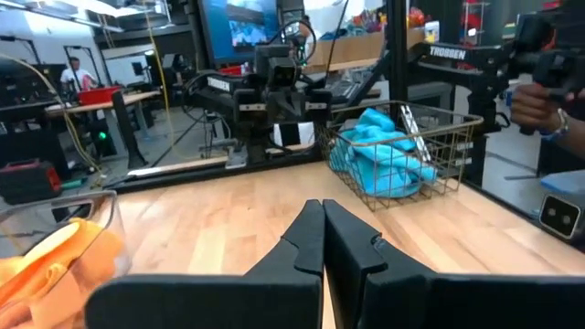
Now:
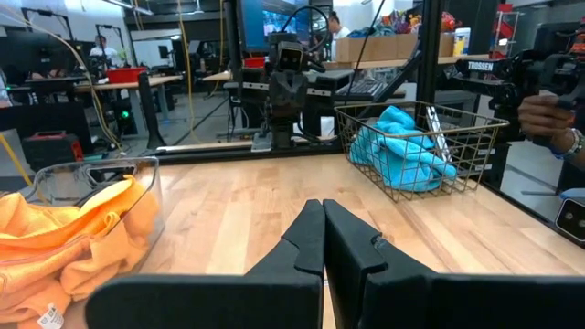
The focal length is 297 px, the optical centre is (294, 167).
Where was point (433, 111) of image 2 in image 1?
[408, 110]
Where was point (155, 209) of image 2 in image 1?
[117, 247]
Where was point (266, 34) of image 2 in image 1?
[235, 44]
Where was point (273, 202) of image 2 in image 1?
[249, 223]
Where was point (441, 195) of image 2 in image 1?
[421, 199]
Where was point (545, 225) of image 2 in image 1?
[529, 222]
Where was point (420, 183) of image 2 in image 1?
[398, 189]
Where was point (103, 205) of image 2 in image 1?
[47, 255]
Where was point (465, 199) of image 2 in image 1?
[447, 201]
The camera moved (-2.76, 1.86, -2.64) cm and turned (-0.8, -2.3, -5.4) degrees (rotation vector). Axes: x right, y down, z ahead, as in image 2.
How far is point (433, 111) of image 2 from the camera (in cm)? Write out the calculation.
Match in image 1: (408, 110)
Lens distortion: small
With the camera's turn undone = (408, 110) rotated by (0.8, 2.3, 5.4) degrees = (427, 116)
Shift in x = 427 - 433 = -6 px, too small to triangulate
Estimated depth ~ 70.4 cm
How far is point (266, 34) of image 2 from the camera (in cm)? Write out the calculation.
Match in image 1: (235, 44)
Lens distortion: small
With the camera's turn undone = (235, 44) rotated by (0.8, 2.3, 5.4) degrees = (259, 35)
Shift in x = 259 - 266 = -7 px, too small to triangulate
Estimated depth ~ 121.7 cm
